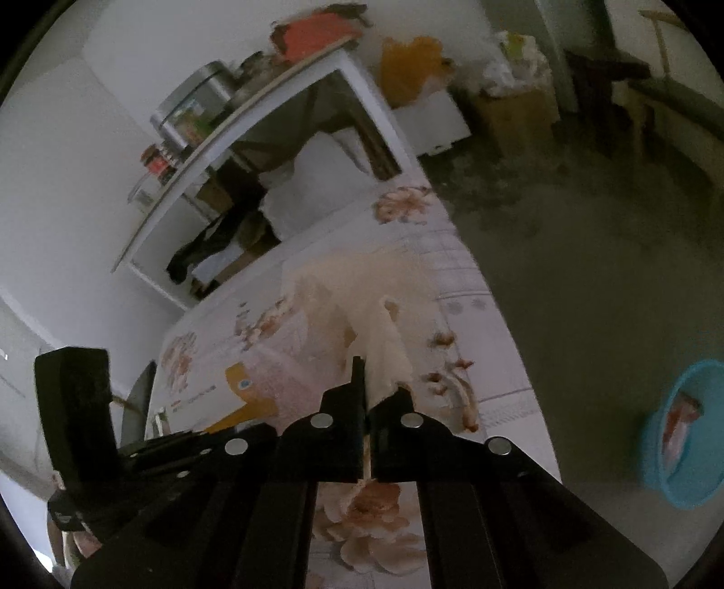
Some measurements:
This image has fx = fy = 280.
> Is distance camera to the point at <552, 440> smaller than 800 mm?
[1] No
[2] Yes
[2] Yes
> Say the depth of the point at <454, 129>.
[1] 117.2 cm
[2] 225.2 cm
[1] 117.2 cm
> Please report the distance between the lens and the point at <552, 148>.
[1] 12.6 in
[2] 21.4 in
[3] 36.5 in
[3] 36.5 in
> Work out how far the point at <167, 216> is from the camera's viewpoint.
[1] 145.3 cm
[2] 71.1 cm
[1] 145.3 cm
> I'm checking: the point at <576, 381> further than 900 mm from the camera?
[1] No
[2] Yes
[1] No
